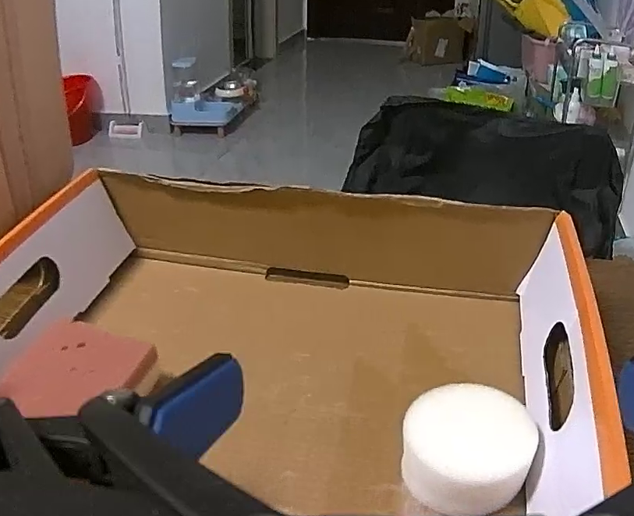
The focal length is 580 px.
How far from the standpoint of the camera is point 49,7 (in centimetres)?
40.7

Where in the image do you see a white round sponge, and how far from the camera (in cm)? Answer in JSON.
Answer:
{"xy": [469, 445], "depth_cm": 23.4}

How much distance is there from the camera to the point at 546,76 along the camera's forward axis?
7.122 feet

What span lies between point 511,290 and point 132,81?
2678 millimetres

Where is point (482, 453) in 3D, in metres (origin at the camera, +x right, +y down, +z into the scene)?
(0.067, 0.084, 0.230)

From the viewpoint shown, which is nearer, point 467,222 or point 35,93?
point 467,222

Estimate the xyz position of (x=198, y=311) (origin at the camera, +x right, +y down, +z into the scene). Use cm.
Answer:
(-7.8, 3.5, 37.6)

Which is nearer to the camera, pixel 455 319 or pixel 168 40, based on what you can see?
pixel 455 319

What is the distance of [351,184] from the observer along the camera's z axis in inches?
42.20

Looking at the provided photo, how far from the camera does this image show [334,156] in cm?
252.8

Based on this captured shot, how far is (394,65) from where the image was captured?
3.789m

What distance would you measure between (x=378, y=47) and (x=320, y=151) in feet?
6.761

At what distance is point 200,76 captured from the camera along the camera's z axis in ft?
9.894

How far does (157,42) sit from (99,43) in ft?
1.109

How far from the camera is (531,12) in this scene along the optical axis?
215.6 cm

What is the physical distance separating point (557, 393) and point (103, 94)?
2.891 m

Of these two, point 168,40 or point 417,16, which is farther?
point 417,16

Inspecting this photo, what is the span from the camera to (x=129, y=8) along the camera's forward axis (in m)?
2.469
